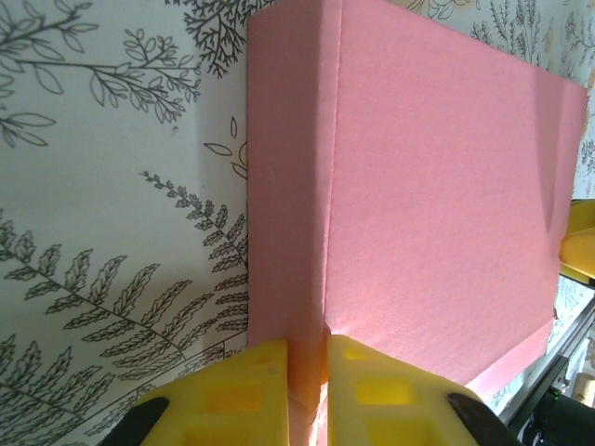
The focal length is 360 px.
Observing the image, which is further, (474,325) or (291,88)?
(474,325)

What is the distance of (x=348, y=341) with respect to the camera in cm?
8.6

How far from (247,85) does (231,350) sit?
0.241ft

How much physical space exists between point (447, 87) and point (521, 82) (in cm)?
5.8

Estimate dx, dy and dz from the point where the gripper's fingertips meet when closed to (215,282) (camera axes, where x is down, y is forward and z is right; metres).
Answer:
(-0.018, 0.003, -0.025)

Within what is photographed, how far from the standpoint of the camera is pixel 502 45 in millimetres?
183

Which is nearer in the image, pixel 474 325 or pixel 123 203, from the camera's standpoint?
pixel 123 203

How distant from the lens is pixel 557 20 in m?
0.226

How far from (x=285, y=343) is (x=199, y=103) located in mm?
60

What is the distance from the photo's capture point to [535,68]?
15.0cm

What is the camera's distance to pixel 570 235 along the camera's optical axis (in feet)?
0.644

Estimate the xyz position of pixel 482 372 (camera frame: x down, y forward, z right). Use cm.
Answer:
(7.4, 17.9, 9.1)

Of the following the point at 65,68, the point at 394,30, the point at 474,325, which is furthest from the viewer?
the point at 474,325

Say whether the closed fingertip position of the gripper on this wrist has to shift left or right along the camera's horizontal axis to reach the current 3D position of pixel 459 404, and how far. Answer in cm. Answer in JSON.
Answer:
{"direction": "right", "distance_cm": 2.5}

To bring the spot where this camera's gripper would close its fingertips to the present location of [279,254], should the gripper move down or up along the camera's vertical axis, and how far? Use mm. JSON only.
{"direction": "up", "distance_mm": 27}

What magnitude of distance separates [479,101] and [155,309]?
0.119m

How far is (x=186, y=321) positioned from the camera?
0.093 metres

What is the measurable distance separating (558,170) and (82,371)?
22.4 cm

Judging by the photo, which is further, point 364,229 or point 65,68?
point 364,229

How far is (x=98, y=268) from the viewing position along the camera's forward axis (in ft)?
0.251

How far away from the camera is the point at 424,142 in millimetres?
105

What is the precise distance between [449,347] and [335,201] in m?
0.098

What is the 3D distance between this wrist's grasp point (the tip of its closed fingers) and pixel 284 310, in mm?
13

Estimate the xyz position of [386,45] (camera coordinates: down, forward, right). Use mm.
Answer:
(-43, 87, 21)

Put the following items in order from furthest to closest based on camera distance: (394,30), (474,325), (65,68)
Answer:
(474,325), (394,30), (65,68)

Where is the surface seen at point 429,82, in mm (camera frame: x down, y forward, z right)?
(-40, 101, 36)

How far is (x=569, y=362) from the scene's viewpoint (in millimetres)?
525
